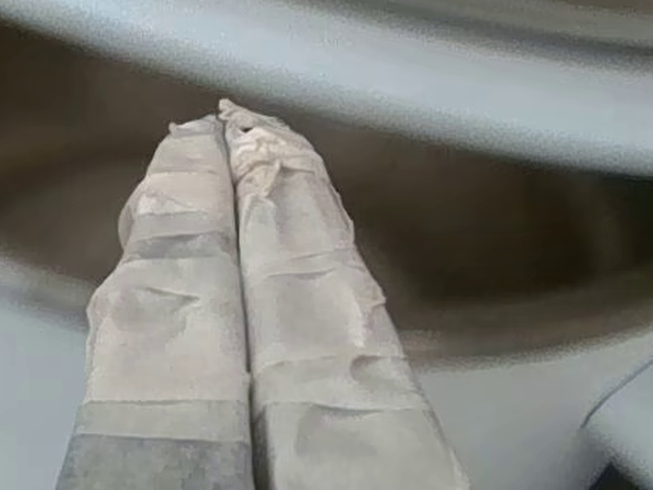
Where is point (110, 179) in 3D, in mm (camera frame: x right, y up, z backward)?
(-84, 25, -344)

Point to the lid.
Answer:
[237, 17]

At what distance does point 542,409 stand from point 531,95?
0.239 feet

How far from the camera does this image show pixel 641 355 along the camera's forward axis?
0.200m

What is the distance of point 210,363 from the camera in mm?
88

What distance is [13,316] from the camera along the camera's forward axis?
16.6cm

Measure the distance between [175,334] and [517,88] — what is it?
89 mm

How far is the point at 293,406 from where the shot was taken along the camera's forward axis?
8.3 centimetres

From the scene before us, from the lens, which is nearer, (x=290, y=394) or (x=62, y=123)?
(x=290, y=394)

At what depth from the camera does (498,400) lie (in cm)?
19.0

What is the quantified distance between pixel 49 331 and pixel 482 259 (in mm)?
179

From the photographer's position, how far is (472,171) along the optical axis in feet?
1.061

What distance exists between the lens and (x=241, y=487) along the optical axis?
0.077m

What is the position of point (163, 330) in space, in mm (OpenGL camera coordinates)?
(-17, -9, -91)

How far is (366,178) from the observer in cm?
33.8
